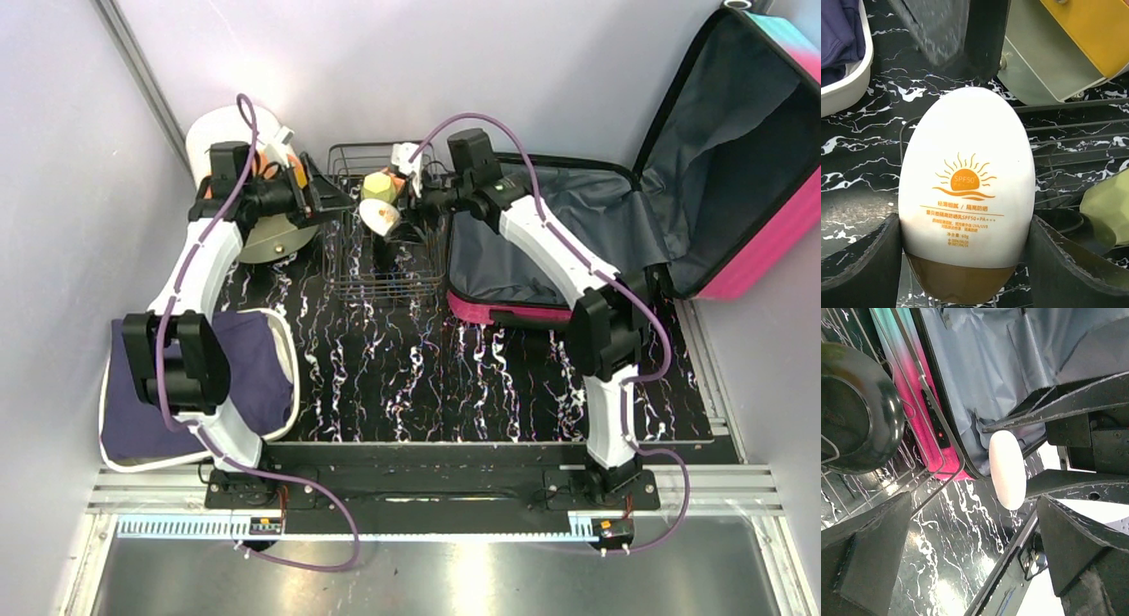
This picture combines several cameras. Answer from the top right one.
[request] Report the longest visible dimension of the white egg-shaped sunscreen bottle @ (966, 188). (Unit: centimetres)
[reply] 9.8 cm
[request] From this photo, how wide is the white egg-shaped sunscreen bottle @ (966, 188), in centimetres?
[reply] 5.9 cm
